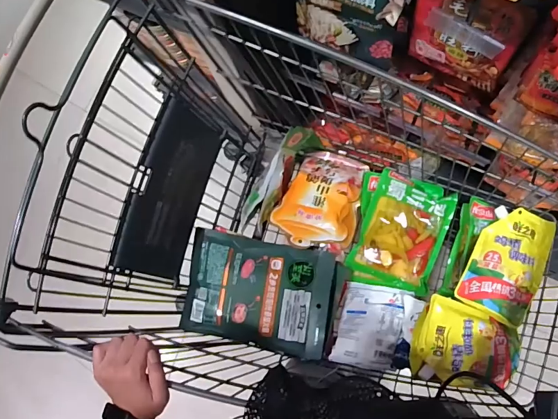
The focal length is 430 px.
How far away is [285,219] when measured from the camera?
0.755 meters

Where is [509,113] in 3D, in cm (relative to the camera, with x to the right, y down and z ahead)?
(33.9, -14.7, 56.1)

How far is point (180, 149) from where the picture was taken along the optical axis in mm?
650

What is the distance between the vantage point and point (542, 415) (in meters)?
0.391

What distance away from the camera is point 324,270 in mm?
718

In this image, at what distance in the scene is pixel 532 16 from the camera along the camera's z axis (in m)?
0.479

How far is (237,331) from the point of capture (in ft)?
2.307

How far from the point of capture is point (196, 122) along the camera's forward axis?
2.189ft

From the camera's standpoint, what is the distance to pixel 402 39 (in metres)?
0.730

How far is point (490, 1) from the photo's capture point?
1.632 feet
